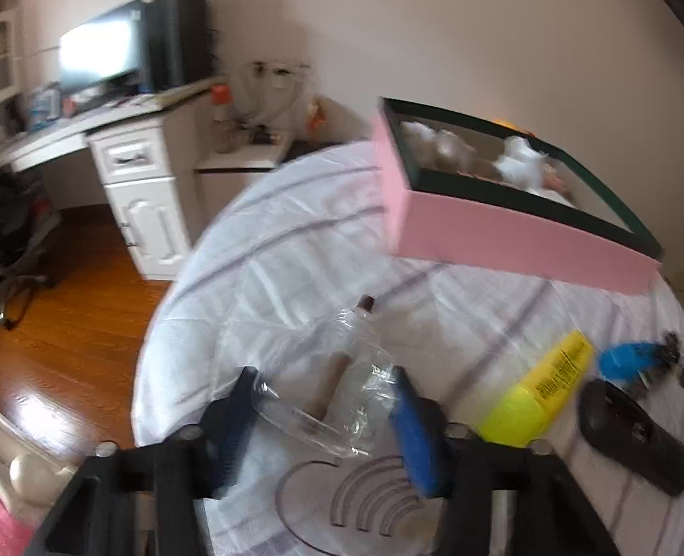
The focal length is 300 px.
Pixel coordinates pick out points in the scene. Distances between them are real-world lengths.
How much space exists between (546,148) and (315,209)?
0.361 metres

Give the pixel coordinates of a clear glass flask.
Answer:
(328, 381)

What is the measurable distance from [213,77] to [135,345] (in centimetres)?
105.3

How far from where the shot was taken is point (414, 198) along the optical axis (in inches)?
6.24

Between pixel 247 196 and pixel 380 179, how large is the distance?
0.115 m

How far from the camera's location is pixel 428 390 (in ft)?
0.389

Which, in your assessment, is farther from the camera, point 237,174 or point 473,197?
point 237,174

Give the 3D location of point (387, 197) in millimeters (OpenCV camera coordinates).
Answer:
(34, -60, 218)

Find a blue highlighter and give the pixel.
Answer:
(630, 359)

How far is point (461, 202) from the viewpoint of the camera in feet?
0.516

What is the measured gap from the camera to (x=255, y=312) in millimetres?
138

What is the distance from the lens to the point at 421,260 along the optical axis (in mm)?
182

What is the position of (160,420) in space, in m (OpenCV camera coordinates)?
(-0.076, 0.059, 0.100)

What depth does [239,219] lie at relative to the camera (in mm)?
198

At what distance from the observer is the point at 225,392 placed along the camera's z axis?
10.7 centimetres

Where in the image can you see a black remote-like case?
[630,435]

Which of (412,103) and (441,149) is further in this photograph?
(412,103)

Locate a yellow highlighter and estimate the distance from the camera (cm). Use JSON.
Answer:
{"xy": [538, 391], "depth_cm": 10.6}

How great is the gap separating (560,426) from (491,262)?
0.112 metres

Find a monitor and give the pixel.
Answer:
[99, 50]

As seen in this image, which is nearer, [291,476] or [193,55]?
[291,476]

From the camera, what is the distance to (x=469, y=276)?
0.579ft
